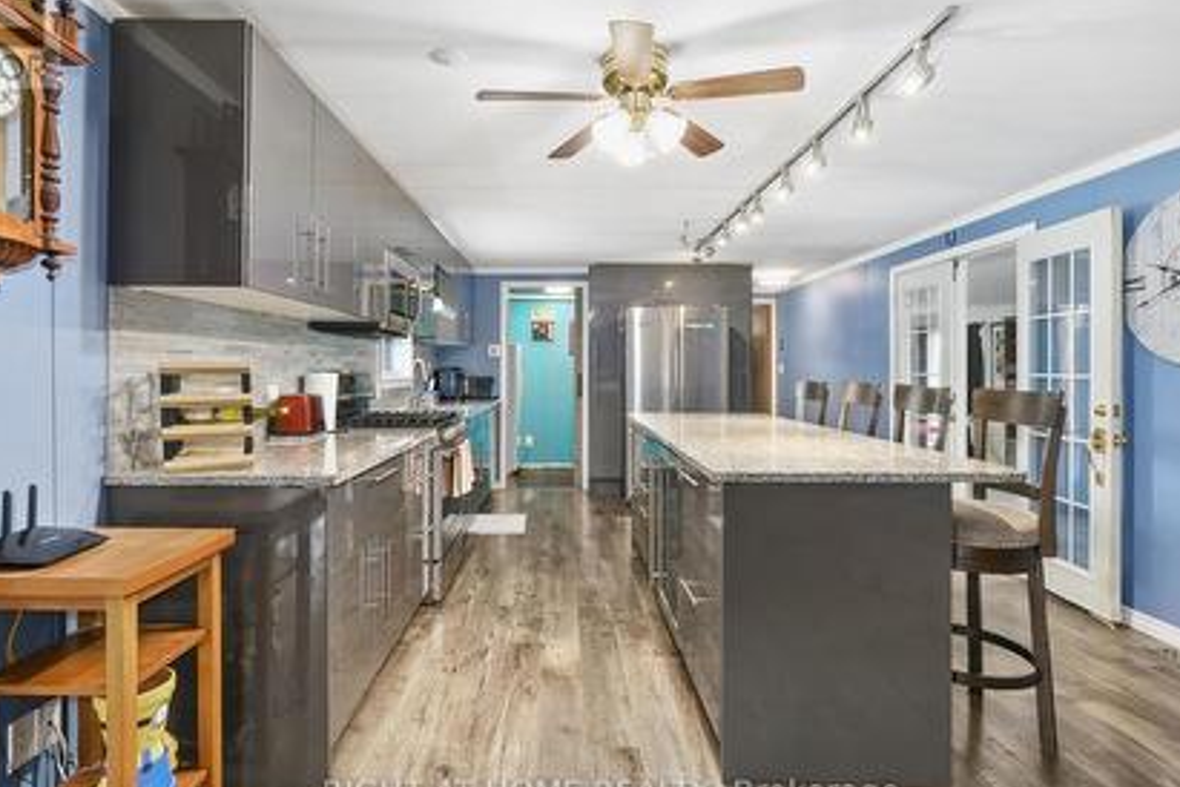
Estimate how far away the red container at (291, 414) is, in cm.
313.9
